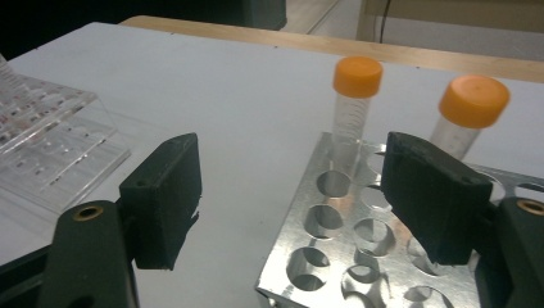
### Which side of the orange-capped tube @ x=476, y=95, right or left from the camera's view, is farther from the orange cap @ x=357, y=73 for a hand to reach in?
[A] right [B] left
[A]

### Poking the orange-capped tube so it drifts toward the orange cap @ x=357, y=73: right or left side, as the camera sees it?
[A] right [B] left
[A]

